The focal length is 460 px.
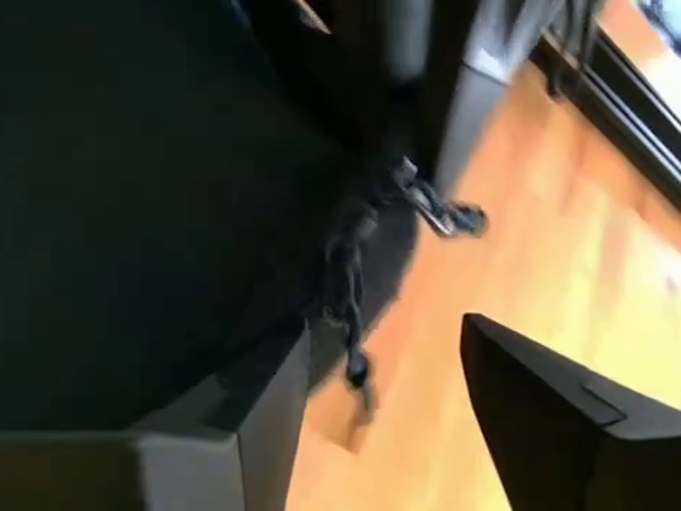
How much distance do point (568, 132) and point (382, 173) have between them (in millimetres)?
349

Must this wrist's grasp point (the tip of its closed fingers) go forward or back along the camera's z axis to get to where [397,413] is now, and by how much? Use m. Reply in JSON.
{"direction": "forward", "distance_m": 0.159}

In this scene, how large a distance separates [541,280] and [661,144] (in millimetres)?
229

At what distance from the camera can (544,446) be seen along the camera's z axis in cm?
7.0

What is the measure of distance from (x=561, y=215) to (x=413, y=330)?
177mm

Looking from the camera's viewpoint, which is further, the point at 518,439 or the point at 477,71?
the point at 477,71

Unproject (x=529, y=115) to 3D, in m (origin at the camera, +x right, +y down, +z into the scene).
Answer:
(0.156, -0.115, 0.376)

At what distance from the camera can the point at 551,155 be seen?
379mm

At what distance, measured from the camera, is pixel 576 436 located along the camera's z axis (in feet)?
0.203

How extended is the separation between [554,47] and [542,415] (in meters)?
0.398

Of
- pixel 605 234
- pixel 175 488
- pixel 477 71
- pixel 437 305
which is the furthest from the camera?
pixel 605 234

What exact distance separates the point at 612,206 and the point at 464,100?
0.364m

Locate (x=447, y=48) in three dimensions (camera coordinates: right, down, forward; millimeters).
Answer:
(24, -47, 104)

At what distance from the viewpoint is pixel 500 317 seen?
0.318 meters

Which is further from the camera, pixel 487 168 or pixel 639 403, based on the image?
pixel 487 168

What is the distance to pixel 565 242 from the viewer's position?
0.365 metres

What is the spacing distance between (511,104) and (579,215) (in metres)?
0.108

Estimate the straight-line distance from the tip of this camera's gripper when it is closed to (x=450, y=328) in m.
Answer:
0.199

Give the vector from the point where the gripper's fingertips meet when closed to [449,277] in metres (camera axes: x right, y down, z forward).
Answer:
(0.060, -0.004, 0.196)

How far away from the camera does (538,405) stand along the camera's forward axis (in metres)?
0.071

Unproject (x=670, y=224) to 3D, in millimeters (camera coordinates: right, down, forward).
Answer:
(322, -30, 441)

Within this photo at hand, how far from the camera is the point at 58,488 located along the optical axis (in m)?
0.036

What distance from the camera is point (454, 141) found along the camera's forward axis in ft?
0.373

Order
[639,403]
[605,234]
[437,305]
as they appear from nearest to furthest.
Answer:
[639,403] → [437,305] → [605,234]

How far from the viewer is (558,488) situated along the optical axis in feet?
0.219

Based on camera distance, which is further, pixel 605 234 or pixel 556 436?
pixel 605 234

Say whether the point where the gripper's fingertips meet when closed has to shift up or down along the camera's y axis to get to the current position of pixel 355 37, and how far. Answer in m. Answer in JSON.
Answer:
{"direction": "up", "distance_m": 0.075}
